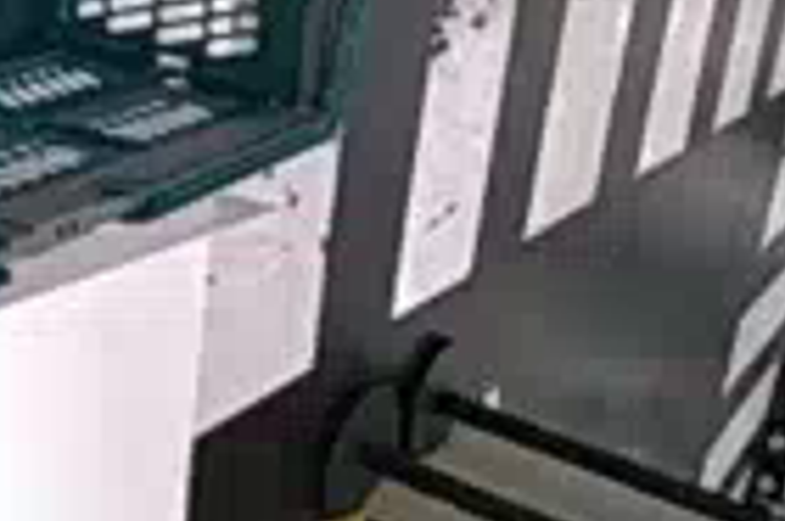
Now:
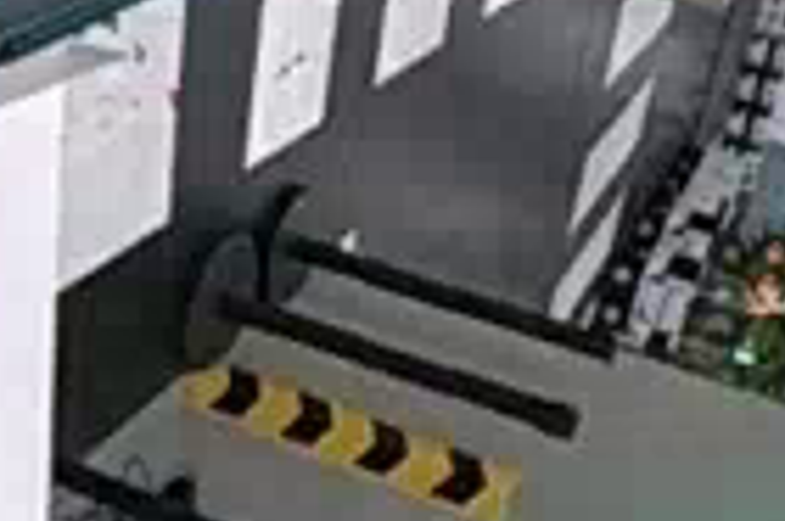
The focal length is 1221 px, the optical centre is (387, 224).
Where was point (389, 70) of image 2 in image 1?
[539, 224]
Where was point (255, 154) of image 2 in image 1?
[402, 303]
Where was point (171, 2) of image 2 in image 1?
[321, 154]
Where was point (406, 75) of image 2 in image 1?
[556, 230]
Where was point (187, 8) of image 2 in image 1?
[340, 156]
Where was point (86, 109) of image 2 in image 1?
[235, 252]
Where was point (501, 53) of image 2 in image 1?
[654, 211]
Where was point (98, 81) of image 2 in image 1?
[246, 229]
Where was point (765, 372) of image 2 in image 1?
out of view
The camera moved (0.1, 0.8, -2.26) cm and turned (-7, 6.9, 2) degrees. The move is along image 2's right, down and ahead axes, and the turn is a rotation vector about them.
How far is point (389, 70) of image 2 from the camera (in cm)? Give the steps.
Match in image 1: (539, 224)
Lens distortion: small
With the camera's turn undone = (539, 224) rotated by (7, -6.9, -2) degrees = (389, 72)
Shift in y = 72 - 70 = 2 px, too small to triangulate
Depth by eye ~ 351.6 cm
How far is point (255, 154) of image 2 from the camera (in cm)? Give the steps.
Match in image 1: (402, 303)
Lens distortion: small
With the camera's turn undone = (402, 303) rotated by (7, -6.9, -2) degrees = (254, 156)
Shift in y = 156 - 154 = 2 px, too small to triangulate
Depth by eye ~ 285.6 cm
